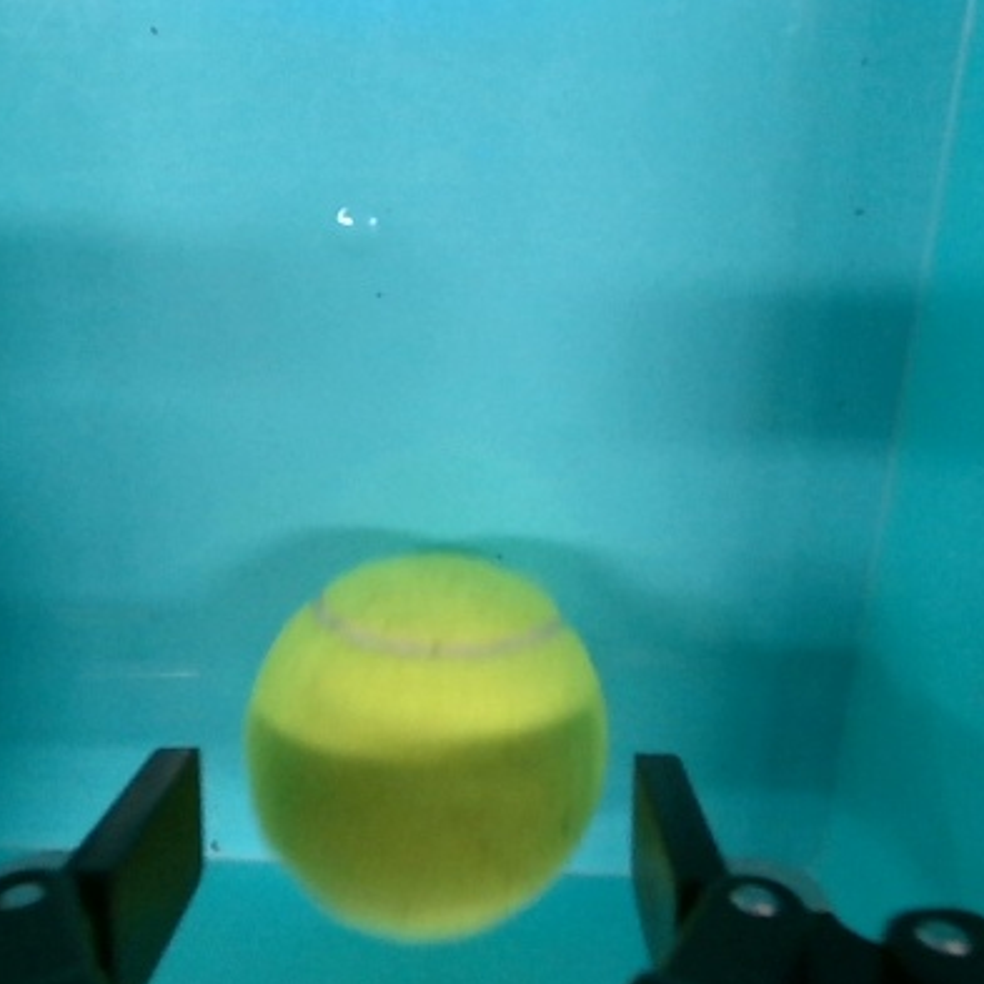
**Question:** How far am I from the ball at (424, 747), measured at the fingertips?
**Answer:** 1.2 centimeters.

